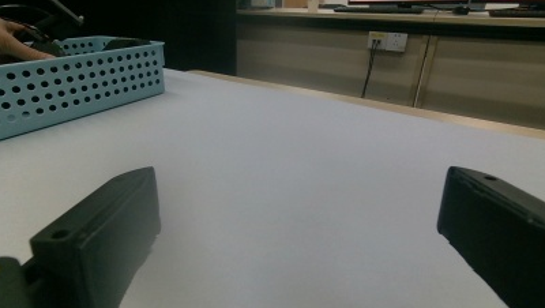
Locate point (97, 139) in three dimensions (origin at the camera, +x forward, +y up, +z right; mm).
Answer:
(356, 17, -212)

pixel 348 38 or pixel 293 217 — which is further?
pixel 348 38

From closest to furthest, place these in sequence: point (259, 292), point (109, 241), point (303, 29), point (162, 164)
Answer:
point (109, 241) → point (259, 292) → point (162, 164) → point (303, 29)

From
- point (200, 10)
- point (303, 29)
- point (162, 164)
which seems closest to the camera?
point (162, 164)

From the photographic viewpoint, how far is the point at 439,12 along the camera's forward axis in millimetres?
1358

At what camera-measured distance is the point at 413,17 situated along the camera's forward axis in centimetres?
126.1

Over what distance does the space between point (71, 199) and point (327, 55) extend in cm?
147.7

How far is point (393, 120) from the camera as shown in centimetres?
40.3

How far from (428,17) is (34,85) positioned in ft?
4.50

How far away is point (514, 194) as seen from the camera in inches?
2.86

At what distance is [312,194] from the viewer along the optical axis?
0.26 meters

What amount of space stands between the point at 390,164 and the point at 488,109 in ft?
4.43

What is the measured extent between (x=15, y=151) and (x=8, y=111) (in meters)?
0.06

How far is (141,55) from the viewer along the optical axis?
45.9cm

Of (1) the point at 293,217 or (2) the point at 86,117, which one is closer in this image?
(1) the point at 293,217

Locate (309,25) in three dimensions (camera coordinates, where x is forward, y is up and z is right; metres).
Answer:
(1.514, 0.656, 0.191)

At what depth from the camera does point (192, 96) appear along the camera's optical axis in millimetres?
504

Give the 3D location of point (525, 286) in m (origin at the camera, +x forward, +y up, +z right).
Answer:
(0.065, -0.029, 0.056)

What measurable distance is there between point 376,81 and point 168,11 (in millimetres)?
1002

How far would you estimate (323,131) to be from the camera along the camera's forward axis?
1.228 feet

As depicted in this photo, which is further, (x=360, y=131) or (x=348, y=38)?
(x=348, y=38)

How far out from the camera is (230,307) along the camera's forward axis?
0.537 feet

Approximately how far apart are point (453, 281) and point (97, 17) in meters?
1.19
